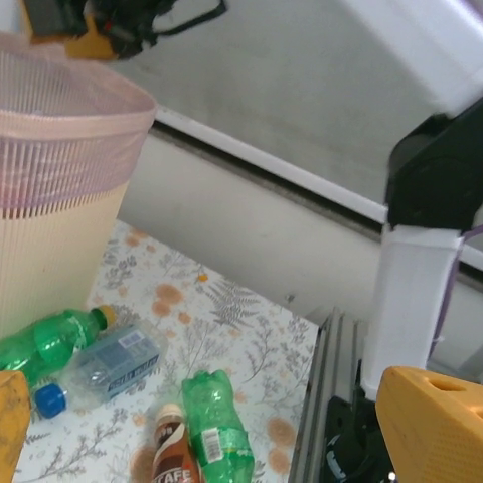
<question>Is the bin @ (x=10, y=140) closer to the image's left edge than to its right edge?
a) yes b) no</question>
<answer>a) yes</answer>
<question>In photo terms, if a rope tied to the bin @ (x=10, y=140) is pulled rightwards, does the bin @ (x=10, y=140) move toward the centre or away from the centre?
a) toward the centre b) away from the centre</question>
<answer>a) toward the centre</answer>
